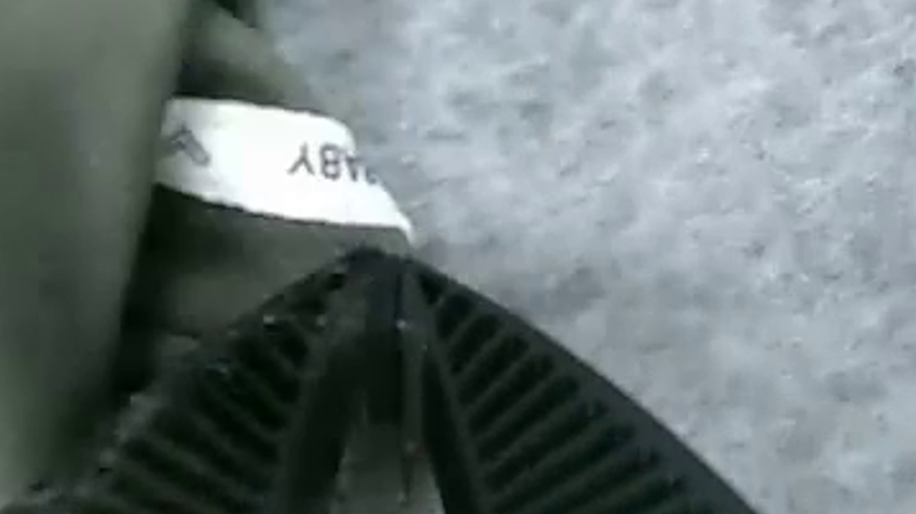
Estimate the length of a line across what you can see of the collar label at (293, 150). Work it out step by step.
Real size ≈ 1.1 cm
Edges: (281, 217), (301, 111)
Apparent size = √((301 − 281)² + (217 − 111)²) = 108 px
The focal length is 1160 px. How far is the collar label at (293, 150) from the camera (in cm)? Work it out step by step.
Distance from the camera = focal length × real size ÷ apparent size = 1160 × 1.1 ÷ 108 = 11.8 cm
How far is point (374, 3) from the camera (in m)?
0.116
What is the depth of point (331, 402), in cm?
11.2
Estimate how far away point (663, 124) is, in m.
0.123
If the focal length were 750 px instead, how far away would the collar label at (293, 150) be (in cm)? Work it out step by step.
Distance from the camera = focal length × real size ÷ apparent size = 750 × 1.1 ÷ 108 = 7.6 cm
